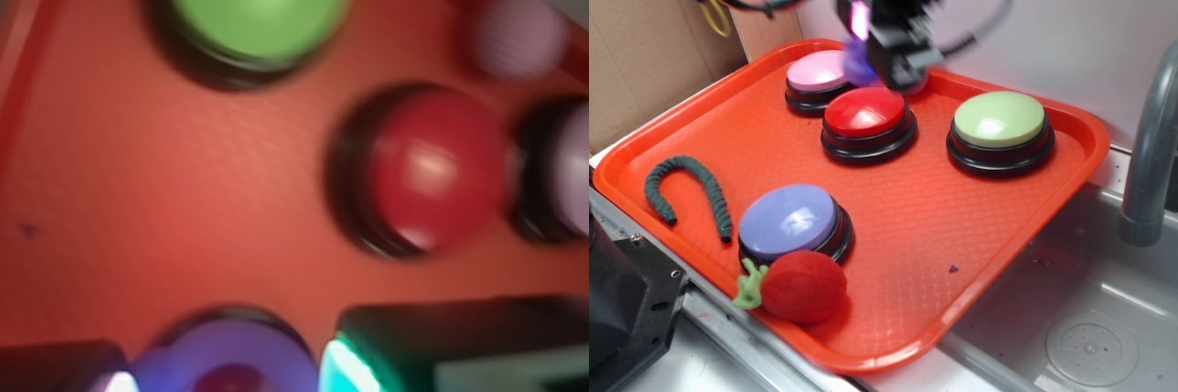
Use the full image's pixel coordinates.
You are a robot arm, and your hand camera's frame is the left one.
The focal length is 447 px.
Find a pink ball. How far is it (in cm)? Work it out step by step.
Position in the image: (514, 34)
Endpoints: (492, 75), (544, 2)
Apparent span = √((544 − 492)² + (75 − 2)²) = 90 px
Actual span ≈ 3.9 cm
Distance from the camera = focal length × actual span ÷ apparent span = 447 × 3.9 ÷ 90 = 19.4 cm
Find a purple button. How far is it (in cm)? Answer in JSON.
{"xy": [229, 341], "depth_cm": 17.8}
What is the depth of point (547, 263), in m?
0.251
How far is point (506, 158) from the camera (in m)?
0.197
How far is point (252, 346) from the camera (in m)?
0.178
